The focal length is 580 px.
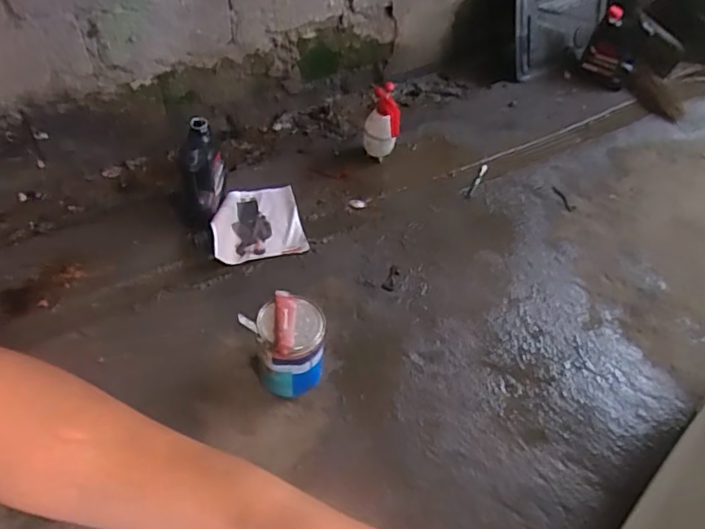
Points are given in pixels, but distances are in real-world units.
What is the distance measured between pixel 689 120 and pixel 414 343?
1.390m

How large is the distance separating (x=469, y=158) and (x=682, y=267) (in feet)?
2.425

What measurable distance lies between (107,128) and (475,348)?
1.276m

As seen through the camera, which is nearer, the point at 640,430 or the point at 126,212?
the point at 640,430

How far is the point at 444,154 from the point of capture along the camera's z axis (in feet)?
6.393

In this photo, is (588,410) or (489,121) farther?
(489,121)

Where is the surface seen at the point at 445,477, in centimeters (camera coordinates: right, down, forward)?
(21.2, 48.5, 131.0)

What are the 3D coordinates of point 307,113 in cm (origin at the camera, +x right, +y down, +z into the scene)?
(-16.4, -54.8, 208.9)

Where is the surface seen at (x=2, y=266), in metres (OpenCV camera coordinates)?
(-0.969, 0.006, 1.590)

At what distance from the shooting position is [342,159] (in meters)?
1.890

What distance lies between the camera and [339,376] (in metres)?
1.460

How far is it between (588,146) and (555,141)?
11.5 cm

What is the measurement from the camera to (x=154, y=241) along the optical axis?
5.680ft

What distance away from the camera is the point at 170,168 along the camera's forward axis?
6.431 feet

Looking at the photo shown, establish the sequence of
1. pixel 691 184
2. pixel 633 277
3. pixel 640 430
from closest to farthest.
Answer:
pixel 640 430 < pixel 633 277 < pixel 691 184

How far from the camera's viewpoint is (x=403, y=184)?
1.859 meters

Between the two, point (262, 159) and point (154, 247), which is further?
point (262, 159)

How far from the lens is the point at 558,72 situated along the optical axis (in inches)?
83.71

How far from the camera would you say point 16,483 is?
32.2 centimetres

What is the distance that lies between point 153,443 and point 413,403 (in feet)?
3.825

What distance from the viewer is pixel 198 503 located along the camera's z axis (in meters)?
0.305

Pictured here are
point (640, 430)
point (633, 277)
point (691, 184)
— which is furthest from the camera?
point (691, 184)

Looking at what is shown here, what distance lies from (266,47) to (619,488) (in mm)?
1569
